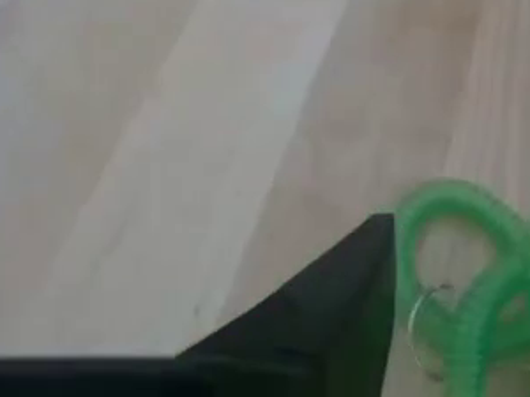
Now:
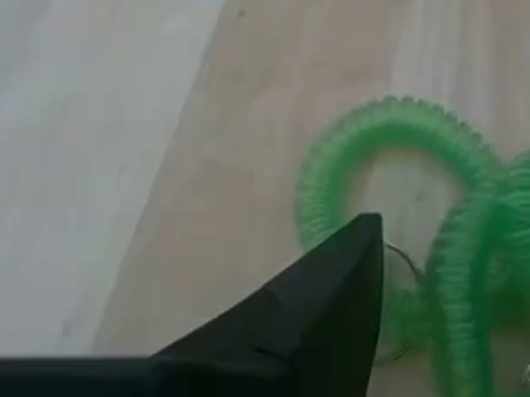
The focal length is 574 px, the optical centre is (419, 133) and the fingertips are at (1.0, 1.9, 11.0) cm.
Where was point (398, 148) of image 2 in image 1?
[451, 217]
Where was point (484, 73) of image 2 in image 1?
[516, 154]
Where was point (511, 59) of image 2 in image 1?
out of view
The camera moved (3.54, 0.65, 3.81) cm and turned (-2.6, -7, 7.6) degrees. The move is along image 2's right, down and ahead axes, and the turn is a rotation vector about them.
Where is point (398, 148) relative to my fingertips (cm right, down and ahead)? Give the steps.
In image 1: (451, 217)
Lens distortion: small
Without the rotation = (451, 217) rotated by (2.6, 7, -7.6) degrees = (531, 182)
Disparity in x = 531 - 398 = 133 px
Pixels from centre = 531 - 419 = 112 px
Depth = (focal length × move right - pixels from centre × move ahead) / disparity = (574 × 3.54 - 112 × 3.81) / 133 = (2031.96 - 426.72) / 133 = 1605.24 / 133 = 12.1 cm
Right of the camera = (x - centre x) × depth / focal length = (398 - 419) × 12.1 / 574 = -0.4 cm
Down from the camera = (y - centre y) × depth / focal length = (148 - 133) × 12.1 / 574 = 0.3 cm
Offset = (right, down, depth) - fingertips = (-0.4, 0.3, 12.1) - (1.0, 1.9, 11.0) = (-1.4, -1.6, 1.1) cm
Between the fingers? no
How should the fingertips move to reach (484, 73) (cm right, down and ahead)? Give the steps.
In image 1: (516, 154)
Lens distortion: small
Without the rotation = (516, 154) rotated by (2.6, 7, -7.6) degrees = (590, 110)
Disparity in x = 590 - 484 = 106 px
Pixels from centre = 590 - 419 = 171 px
Depth = (focal length × move right - pixels from centre × move ahead) / disparity = (574 × 3.54 - 171 × 3.81) / 106 = (2031.96 - 651.51) / 106 = 1380.45 / 106 = 13.0 cm
Right of the camera = (x - centre x) × depth / focal length = (484 - 419) × 13.0 / 574 = 1.5 cm
Down from the camera = (y - centre y) × depth / focal length = (73 - 133) × 13.0 / 574 = -1.4 cm
Offset = (right, down, depth) - fingertips = (1.5, -1.4, 13.0) - (1.0, 1.9, 11.0) = (0.5, -3.3, 2.0) cm
Between the fingers? no
